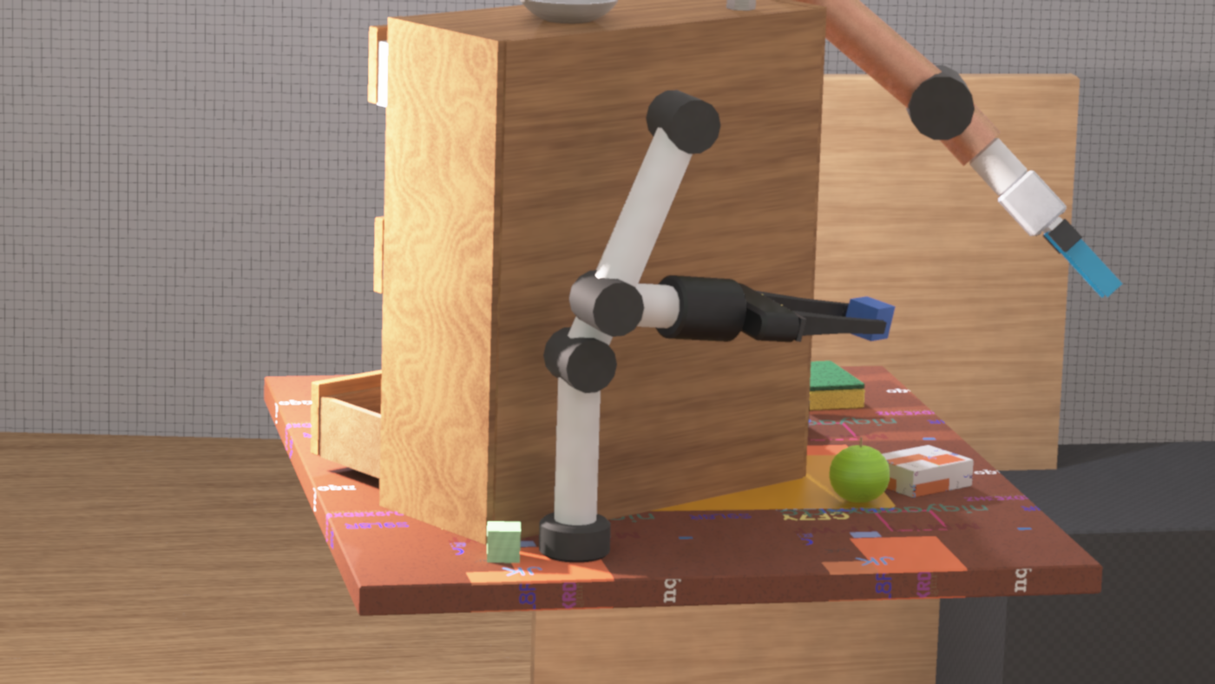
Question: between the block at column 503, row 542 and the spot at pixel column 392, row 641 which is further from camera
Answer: The spot at pixel column 392, row 641.

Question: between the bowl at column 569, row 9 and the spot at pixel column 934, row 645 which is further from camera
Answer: The spot at pixel column 934, row 645.

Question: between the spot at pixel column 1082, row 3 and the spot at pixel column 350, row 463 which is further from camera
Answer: The spot at pixel column 1082, row 3.

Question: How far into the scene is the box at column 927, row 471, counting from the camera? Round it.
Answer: 13 ft.

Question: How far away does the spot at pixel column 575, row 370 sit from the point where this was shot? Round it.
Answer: 12 ft.

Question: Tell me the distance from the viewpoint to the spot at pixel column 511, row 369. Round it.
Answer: 12 ft.

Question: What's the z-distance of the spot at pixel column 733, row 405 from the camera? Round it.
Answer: 13 ft.

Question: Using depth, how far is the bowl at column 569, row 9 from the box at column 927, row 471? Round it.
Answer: 2 ft.

